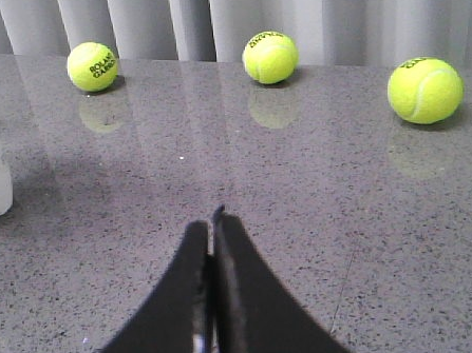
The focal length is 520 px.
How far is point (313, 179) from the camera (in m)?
0.466
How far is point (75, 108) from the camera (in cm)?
68.7
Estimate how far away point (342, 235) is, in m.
0.396
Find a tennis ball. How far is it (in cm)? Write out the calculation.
Pixel: (425, 90)
Edge pixels: (425, 57), (425, 123)
Span in the image = 123 − 57 = 66 px
Real span ≈ 6.4 cm
Depth = focal length × real span / span in the image = 520 × 6.4 / 66 = 50.4 cm
